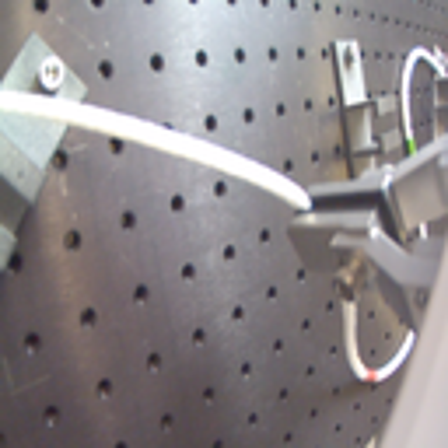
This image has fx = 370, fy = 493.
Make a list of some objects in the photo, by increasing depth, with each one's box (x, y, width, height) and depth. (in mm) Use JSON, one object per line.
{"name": "metal bracket", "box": [0, 35, 88, 235], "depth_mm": 123}
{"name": "metal bracket", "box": [332, 42, 70, 136], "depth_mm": 250}

